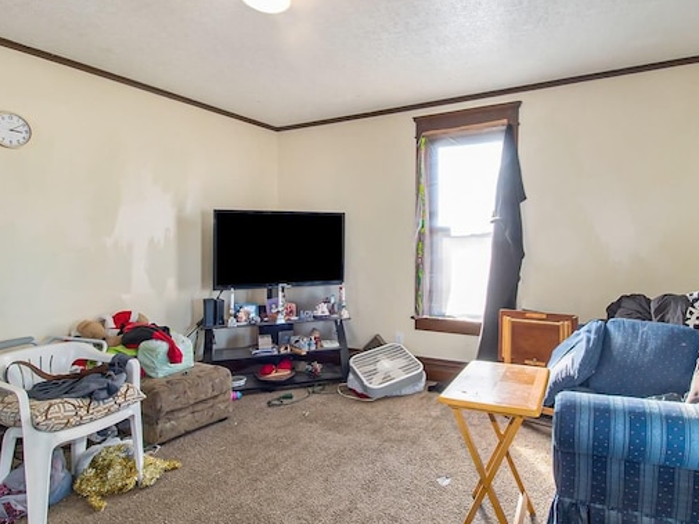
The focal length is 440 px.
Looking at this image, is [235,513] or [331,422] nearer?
[235,513]

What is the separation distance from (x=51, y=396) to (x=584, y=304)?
11.1 ft

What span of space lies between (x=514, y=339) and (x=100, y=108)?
3.42m

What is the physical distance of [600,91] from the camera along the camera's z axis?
315cm

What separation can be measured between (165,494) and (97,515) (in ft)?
0.94

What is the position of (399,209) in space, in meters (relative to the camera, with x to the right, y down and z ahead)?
(0.47, -0.49, 4.10)

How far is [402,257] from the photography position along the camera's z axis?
4.10 metres

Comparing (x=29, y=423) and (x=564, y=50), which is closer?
(x=29, y=423)

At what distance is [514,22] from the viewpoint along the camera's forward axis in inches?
96.0

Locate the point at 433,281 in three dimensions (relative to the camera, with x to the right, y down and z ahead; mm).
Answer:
(780, 176, 3999)

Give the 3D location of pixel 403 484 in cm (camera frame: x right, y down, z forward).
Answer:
(28, 115, 228)

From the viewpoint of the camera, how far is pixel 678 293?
2.94 metres

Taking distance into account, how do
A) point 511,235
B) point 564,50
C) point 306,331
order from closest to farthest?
point 564,50
point 511,235
point 306,331

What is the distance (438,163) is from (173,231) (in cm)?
237

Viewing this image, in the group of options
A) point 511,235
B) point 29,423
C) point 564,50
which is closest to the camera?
point 29,423

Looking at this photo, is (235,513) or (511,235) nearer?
(235,513)

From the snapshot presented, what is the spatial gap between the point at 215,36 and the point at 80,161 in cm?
133

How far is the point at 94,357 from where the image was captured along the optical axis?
2.70 m

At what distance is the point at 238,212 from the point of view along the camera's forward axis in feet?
12.6

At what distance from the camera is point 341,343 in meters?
4.00

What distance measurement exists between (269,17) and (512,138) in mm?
2061

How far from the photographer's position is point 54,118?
10.1 ft

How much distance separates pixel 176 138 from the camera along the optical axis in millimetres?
3849
